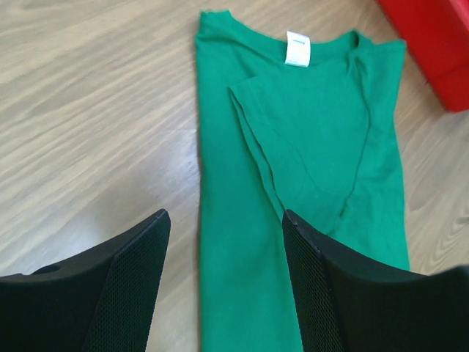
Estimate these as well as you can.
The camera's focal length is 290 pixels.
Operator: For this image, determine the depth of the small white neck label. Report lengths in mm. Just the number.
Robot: 303
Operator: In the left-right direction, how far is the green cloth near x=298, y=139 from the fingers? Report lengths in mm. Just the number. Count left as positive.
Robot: -70
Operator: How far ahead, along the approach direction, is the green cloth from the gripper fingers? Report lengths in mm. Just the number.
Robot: 138
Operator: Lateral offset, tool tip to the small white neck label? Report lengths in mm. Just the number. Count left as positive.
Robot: -73
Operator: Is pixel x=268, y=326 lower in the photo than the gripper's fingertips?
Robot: yes
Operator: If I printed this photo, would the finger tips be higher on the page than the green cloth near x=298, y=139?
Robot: no
